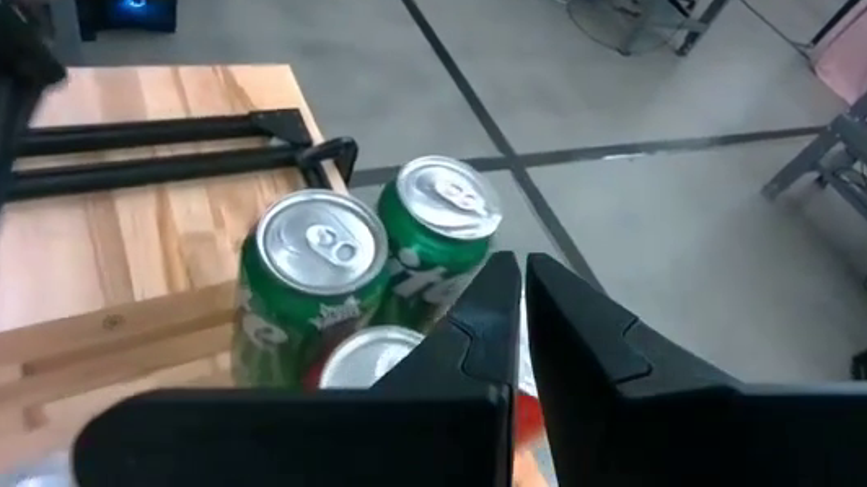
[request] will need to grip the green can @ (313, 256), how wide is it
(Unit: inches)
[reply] 2.4 in wide.
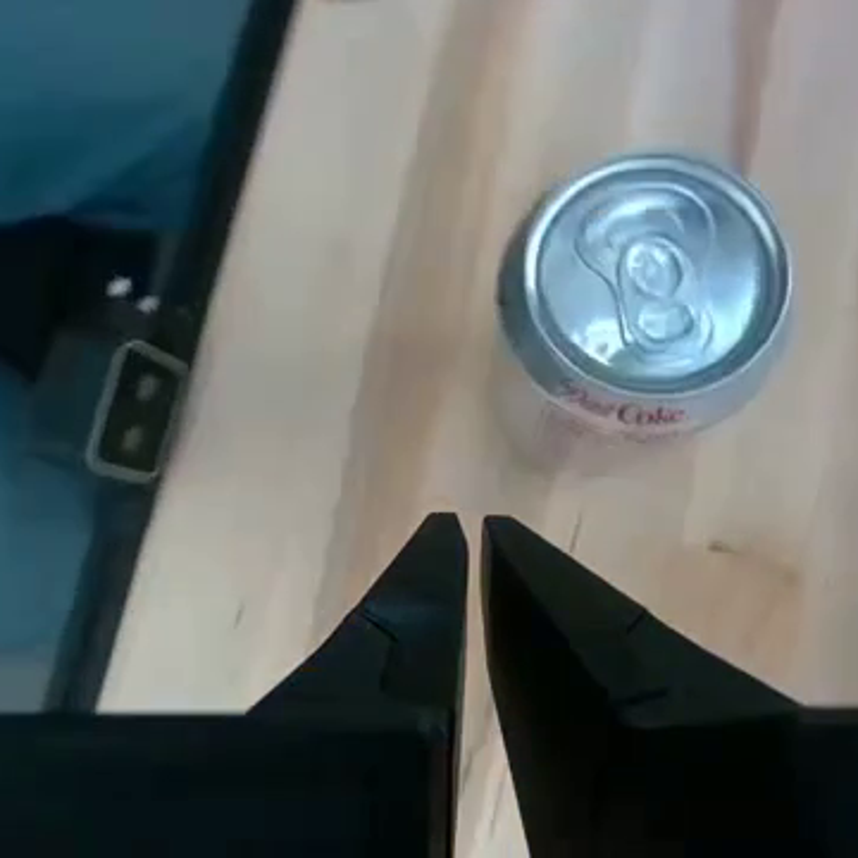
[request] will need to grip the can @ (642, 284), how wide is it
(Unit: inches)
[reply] 2.3 in wide.
